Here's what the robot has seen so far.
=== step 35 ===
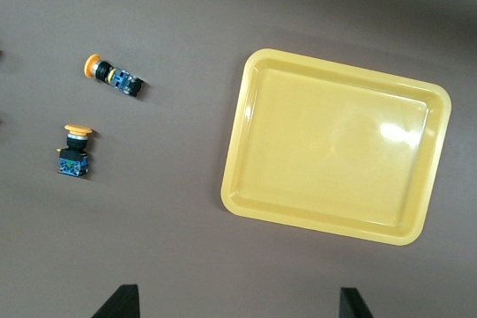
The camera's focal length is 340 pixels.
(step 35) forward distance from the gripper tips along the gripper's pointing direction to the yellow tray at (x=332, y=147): 0.407 m
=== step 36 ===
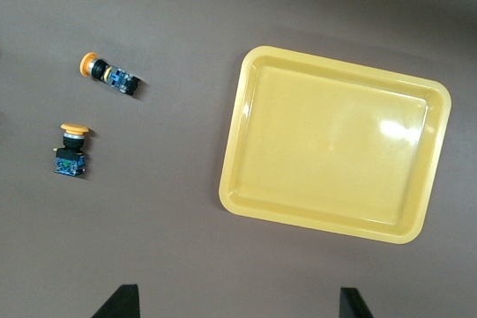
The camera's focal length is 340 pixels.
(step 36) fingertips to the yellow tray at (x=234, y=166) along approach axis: 0.381 m
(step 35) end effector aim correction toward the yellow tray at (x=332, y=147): 0.126 m to the right, then 0.051 m up
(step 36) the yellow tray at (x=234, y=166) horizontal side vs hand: Left
